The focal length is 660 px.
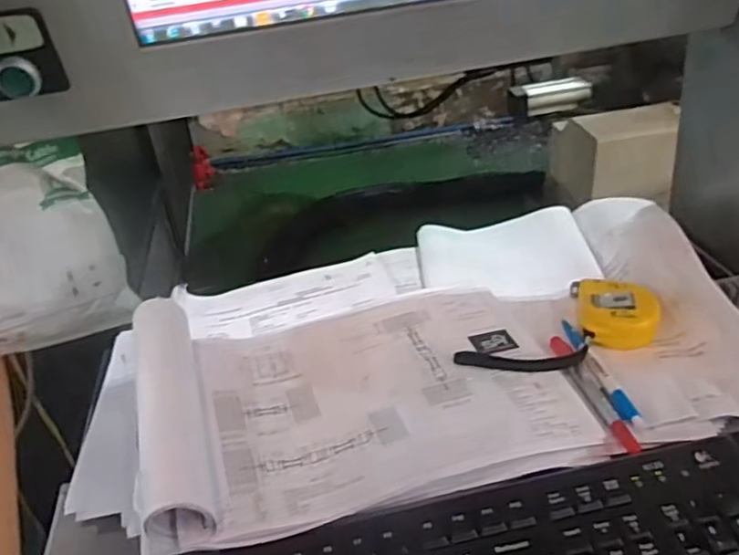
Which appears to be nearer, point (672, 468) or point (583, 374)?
point (672, 468)

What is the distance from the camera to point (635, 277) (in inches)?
23.86

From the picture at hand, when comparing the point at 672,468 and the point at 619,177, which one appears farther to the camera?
the point at 619,177

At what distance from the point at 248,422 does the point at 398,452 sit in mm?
116

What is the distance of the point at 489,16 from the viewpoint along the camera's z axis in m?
0.521

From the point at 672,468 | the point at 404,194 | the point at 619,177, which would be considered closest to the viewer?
the point at 672,468

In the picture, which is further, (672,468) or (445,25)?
(445,25)

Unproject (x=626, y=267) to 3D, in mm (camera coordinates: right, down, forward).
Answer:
(242, -9, 618)

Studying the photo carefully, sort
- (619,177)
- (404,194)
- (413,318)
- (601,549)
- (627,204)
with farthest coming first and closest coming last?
(404,194), (619,177), (627,204), (413,318), (601,549)

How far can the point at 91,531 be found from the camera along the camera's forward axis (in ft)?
1.514

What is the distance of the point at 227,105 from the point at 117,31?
96 mm

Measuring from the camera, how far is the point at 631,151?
143.8cm

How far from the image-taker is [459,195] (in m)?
2.811

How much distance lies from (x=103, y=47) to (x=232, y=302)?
0.269 meters

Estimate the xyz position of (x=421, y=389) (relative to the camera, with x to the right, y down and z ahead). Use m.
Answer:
(0.039, 0.085, 0.499)

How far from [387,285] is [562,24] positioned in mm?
272

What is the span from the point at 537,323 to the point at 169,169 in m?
2.260

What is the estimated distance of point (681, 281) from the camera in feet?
1.851

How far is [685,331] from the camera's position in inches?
21.71

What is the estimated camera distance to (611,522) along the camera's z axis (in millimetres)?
406

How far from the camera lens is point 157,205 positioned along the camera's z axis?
2392mm

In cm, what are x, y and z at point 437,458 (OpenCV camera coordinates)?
(4.6, 12.3, 44.7)

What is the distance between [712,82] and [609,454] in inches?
13.83
